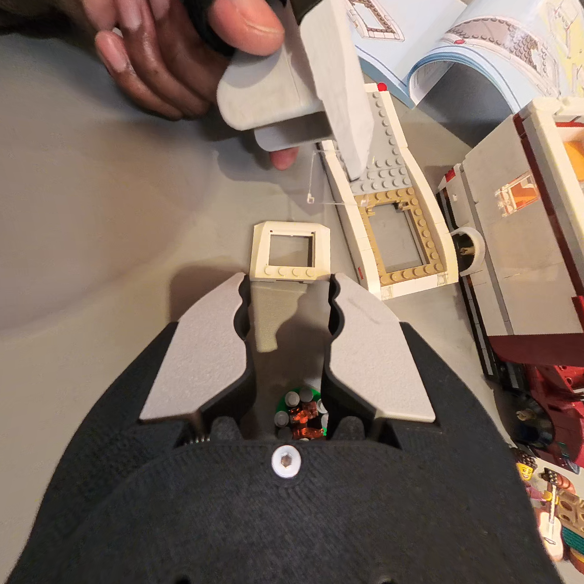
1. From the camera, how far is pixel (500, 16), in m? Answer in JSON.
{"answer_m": 0.163}
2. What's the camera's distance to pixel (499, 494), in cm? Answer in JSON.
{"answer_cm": 4.9}
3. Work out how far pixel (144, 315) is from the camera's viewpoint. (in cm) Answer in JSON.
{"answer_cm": 13.9}
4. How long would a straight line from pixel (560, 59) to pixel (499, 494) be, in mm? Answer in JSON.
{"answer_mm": 292}
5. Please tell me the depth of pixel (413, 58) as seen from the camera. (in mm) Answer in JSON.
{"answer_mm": 197}
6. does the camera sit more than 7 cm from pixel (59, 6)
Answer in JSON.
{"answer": true}
